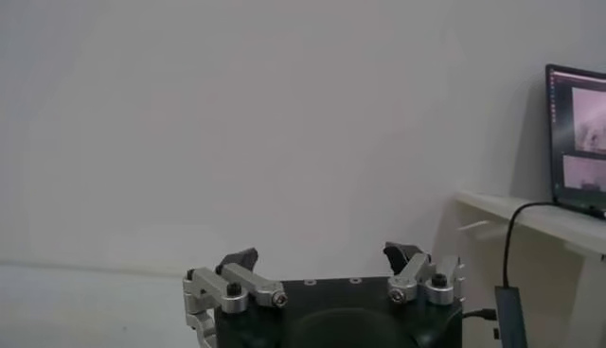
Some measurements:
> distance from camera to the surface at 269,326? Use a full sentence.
The camera is separated from the surface at 269,326 by 0.130 m.
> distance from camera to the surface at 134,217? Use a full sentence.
The camera is separated from the surface at 134,217 by 0.522 m.
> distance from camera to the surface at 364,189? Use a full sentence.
The camera is separated from the surface at 364,189 by 0.553 m.
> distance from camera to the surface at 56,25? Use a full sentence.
The camera is separated from the surface at 56,25 by 0.474 m.
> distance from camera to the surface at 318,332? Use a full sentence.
The camera is separated from the surface at 318,332 by 0.124 m.
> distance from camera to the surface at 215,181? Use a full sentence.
The camera is separated from the surface at 215,181 by 0.526 m.
